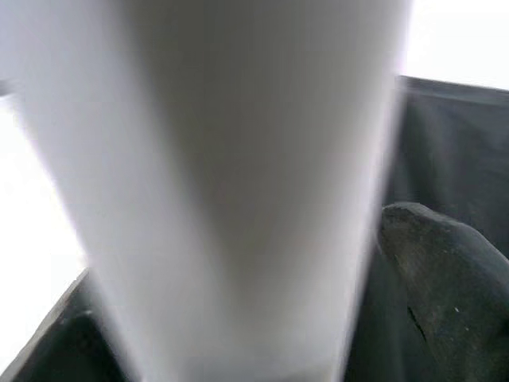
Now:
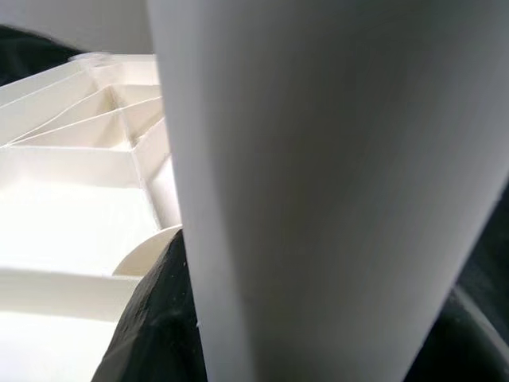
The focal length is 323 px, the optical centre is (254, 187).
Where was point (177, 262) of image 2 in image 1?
on the gripper
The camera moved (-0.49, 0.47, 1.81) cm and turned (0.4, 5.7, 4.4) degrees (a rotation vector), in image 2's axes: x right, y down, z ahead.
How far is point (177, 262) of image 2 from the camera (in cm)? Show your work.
Match in image 1: it moves with the camera, so can't triangulate
Depth ≈ 6.7 cm
